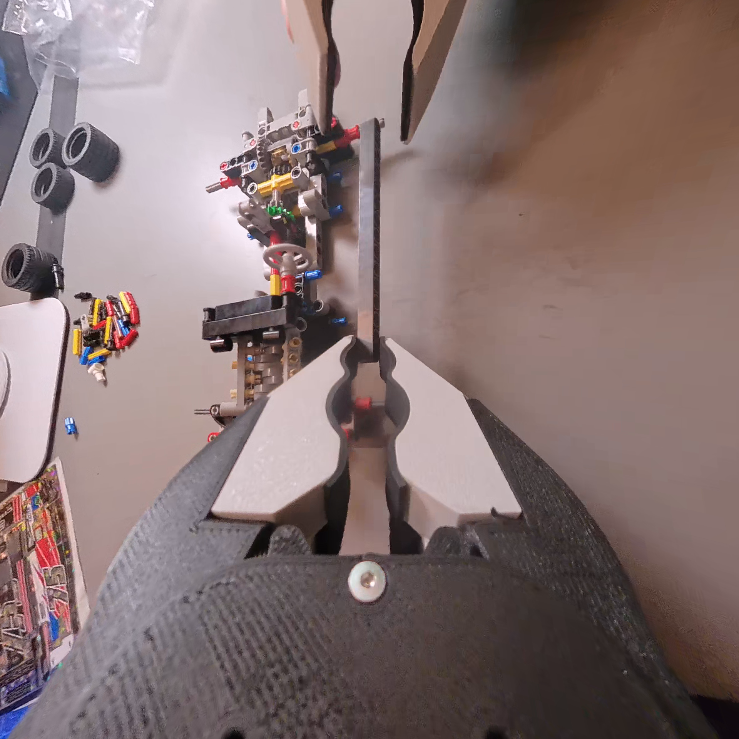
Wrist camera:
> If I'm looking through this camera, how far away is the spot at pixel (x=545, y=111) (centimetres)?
16.5
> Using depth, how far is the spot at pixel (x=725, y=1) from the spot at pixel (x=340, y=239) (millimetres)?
210
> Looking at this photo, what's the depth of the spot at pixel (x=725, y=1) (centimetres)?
14.3
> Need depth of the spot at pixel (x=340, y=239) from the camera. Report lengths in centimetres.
19.9
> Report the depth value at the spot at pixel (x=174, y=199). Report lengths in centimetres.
25.9
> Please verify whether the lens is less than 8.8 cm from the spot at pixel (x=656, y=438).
no
